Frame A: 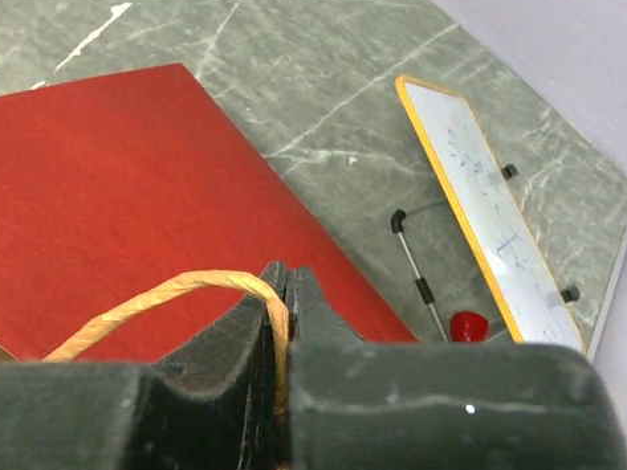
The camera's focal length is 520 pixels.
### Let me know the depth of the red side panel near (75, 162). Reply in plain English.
Depth: 238 millimetres.

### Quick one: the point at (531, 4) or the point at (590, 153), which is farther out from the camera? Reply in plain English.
The point at (590, 153), I'd say.

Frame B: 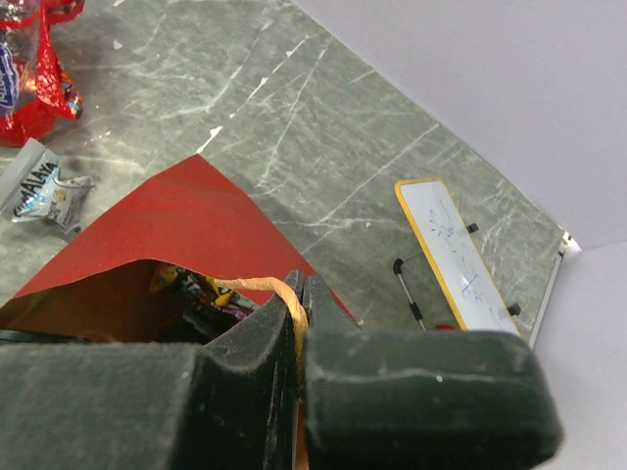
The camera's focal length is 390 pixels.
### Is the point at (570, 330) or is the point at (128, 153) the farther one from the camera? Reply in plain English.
It's the point at (570, 330).

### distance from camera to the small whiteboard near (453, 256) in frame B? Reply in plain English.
511 millimetres, roughly.

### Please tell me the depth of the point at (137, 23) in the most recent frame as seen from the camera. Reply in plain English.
549 millimetres or so.

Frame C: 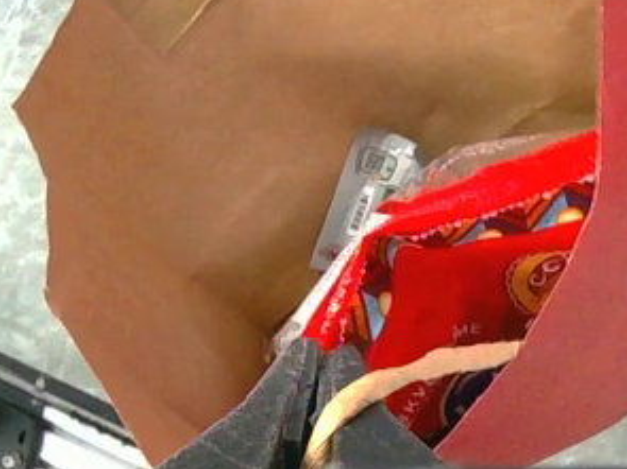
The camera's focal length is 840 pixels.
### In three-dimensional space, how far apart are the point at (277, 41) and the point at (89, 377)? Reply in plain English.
My estimate is 340 millimetres.

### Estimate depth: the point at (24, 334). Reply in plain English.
I'd say 659 millimetres.

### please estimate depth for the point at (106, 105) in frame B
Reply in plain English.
Roughly 505 millimetres from the viewpoint.

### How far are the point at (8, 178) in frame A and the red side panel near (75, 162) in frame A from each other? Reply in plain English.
About 36 millimetres apart.

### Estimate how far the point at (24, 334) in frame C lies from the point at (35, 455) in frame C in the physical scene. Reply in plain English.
Close to 93 millimetres.

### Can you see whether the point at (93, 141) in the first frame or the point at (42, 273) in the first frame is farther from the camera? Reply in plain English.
The point at (93, 141) in the first frame, I'd say.

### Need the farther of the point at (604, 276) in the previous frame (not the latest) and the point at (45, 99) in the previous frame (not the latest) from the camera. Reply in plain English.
I'd go with the point at (604, 276) in the previous frame (not the latest).

